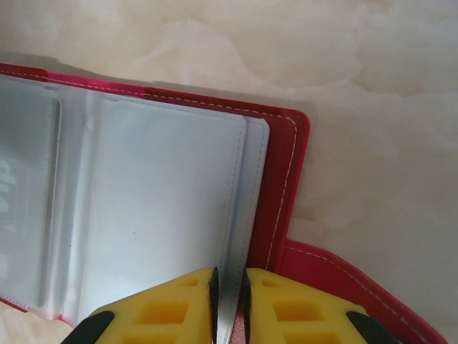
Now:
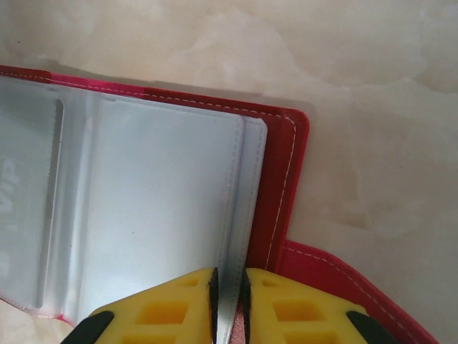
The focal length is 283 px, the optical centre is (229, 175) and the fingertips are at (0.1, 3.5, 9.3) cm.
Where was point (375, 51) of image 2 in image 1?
[316, 55]
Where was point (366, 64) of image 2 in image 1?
[309, 67]
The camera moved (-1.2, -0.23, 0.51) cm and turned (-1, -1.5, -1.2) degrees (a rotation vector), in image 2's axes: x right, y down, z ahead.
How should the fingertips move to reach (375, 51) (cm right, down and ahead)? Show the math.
Match in image 1: (316, 55)
Lens distortion: small
Without the rotation = (316, 55) rotated by (1, 1.5, 1.2) degrees = (327, 50)
Shift in x = 327 - 375 = -48 px
Pixels from centre = 327 - 229 = 98 px
Depth = (focal length * move right - pixels from centre * move ahead) / shift = (283 * (-1.2) - 98 * 0.51) / (-48) = (-339.6 - 49.98) / (-48) = -389.58 / (-48) = 8.1 cm
Right of the camera = (x - centre x) * depth / focal length = (375 - 229) * 8.1 / 283 = 4.2 cm
Down from the camera = (y - centre y) * depth / focal length = (51 - 175) * 8.1 / 283 = -3.5 cm
Offset = (right, down, depth) - fingertips = (4.2, -3.5, 8.1) - (0.1, 3.5, 9.3) = (4.1, -7.0, -1.2) cm
Between the fingers? no
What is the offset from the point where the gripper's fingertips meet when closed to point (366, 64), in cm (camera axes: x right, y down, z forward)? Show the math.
Match in image 1: (309, 67)
Lens distortion: small
Without the rotation = (309, 67) rotated by (1, 1.5, 1.2) degrees = (320, 62)
Shift in x = 320 - 366 = -46 px
Pixels from centre = 320 - 229 = 91 px
Depth = (focal length * move right - pixels from centre * move ahead) / shift = (283 * (-1.2) - 91 * 0.51) / (-46) = (-339.6 - 46.41) / (-46) = -386.01 / (-46) = 8.4 cm
Right of the camera = (x - centre x) * depth / focal length = (366 - 229) * 8.4 / 283 = 4.1 cm
Down from the camera = (y - centre y) * depth / focal length = (64 - 175) * 8.4 / 283 = -3.3 cm
Offset = (right, down, depth) - fingertips = (4.1, -3.3, 8.4) - (0.1, 3.5, 9.3) = (4.0, -6.8, -0.9) cm
Between the fingers? no
